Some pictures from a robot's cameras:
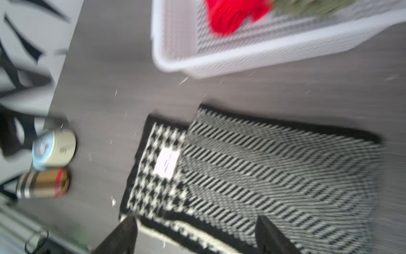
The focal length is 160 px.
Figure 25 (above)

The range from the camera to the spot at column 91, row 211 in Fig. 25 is 0.372 meters.
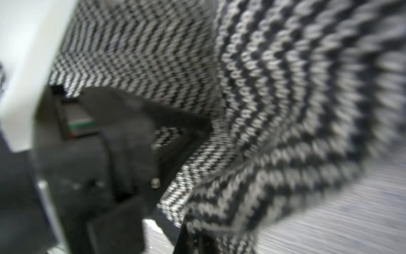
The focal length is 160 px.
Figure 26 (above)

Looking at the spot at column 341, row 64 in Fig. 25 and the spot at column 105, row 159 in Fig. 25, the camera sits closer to the spot at column 341, row 64 in Fig. 25.
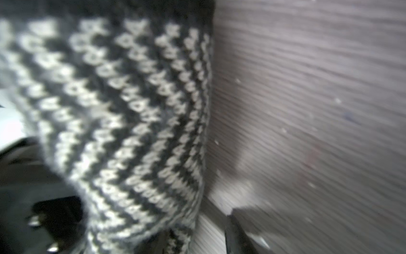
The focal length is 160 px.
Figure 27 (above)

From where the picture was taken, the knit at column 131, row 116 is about 0.053 meters away.
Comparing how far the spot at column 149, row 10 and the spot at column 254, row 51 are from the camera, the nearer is the spot at column 149, row 10.
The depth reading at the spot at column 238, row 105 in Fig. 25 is 0.310 meters.
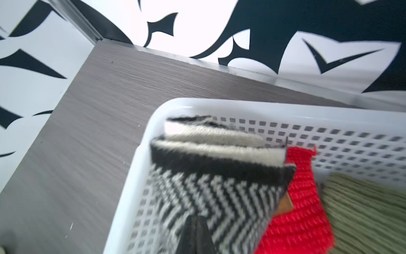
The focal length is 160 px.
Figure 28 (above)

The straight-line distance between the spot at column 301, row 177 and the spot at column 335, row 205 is 0.039 meters.
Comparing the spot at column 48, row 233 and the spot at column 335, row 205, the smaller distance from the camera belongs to the spot at column 335, row 205.
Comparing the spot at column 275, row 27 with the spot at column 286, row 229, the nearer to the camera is the spot at column 286, row 229.
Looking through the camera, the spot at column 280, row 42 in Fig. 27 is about 0.067 meters away.
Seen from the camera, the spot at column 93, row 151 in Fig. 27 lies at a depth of 0.053 meters.
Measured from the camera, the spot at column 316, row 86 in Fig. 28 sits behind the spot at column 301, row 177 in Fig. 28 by 0.104 meters.
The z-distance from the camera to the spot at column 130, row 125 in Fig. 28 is 0.348 meters.
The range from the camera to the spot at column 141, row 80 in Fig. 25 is 0.404 meters.
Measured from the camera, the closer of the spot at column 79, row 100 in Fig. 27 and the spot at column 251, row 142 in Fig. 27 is the spot at column 79, row 100 in Fig. 27.
